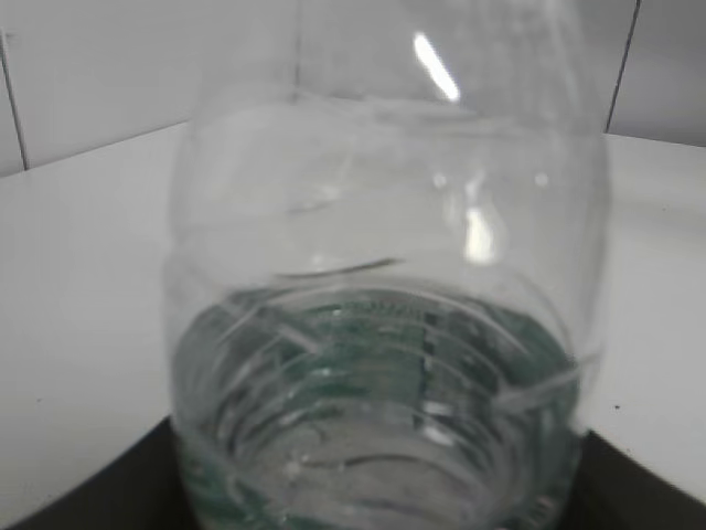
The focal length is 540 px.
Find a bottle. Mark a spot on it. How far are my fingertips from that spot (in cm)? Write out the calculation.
Where the fingertips would meet: at (365, 407), depth ≈ 12.0 cm
Bottle: at (391, 199), depth ≈ 40.0 cm
Forward = object depth - fingertip depth = 40.0 - 12.0 = 28.0 cm
Right of the fingertips ≈ 2.5 cm
Down from the fingertips ≈ -7.0 cm
Distance = √(forward² + right² + down²) = √(28.0² + 2.5² + (-7.0)²) = 29.0 cm
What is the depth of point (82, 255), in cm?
29.9
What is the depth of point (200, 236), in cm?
32.3
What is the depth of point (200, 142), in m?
0.472
